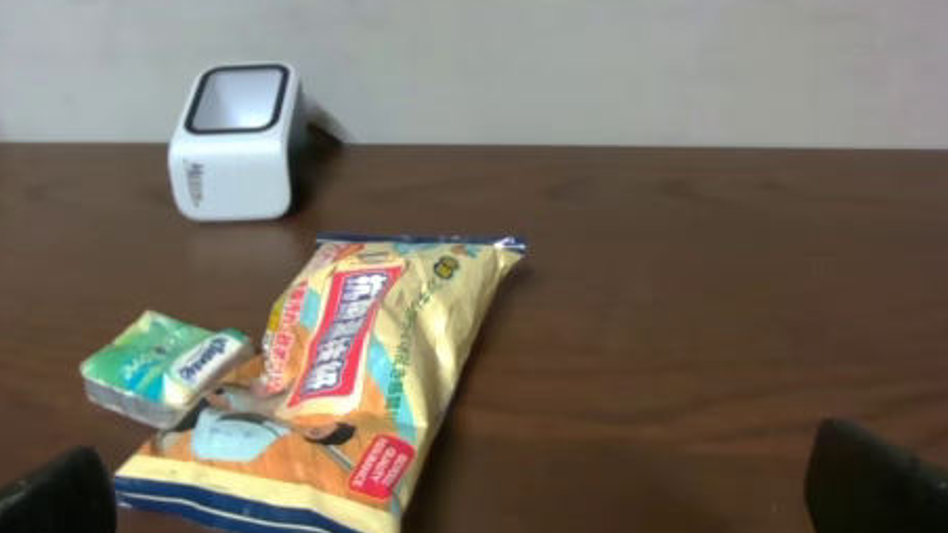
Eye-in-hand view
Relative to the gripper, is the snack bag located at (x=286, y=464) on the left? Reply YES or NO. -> YES
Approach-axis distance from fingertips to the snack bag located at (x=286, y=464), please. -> 12.5cm
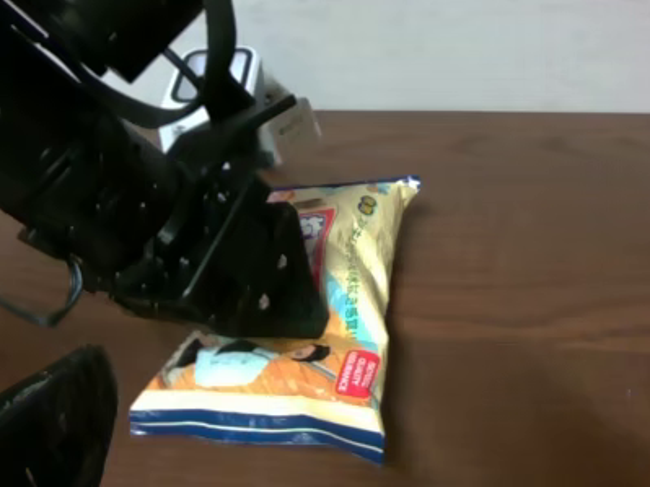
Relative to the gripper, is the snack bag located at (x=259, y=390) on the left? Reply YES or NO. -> YES
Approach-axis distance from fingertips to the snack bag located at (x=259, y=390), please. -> 11.3cm
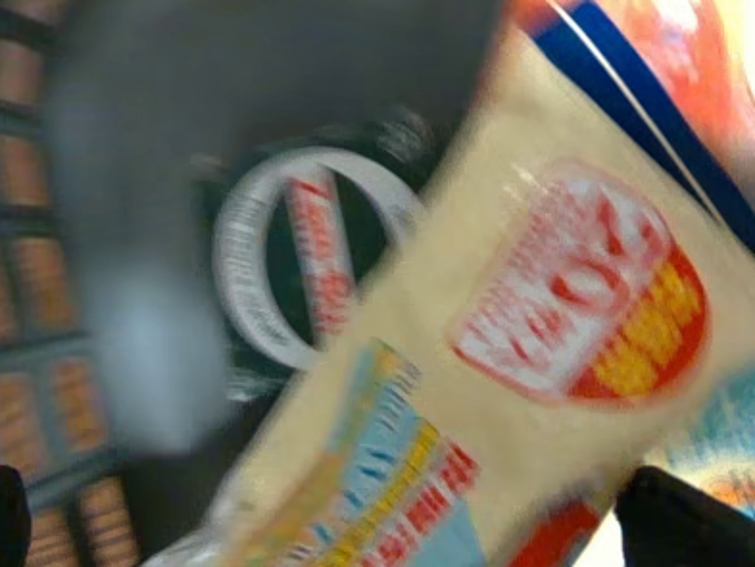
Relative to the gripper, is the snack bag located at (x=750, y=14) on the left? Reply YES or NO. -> NO
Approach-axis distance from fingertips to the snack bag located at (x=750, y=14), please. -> 7.2cm
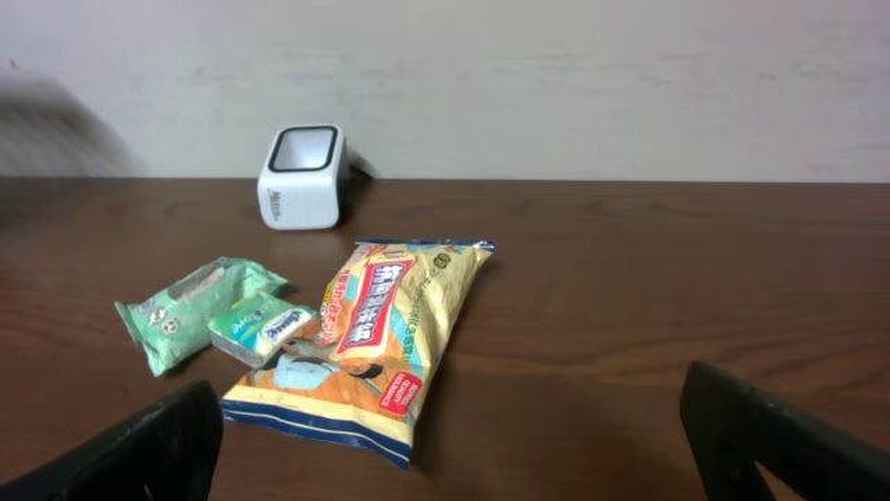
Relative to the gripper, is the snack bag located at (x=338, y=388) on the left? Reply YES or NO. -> YES
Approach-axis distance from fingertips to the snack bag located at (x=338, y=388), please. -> 12.6cm
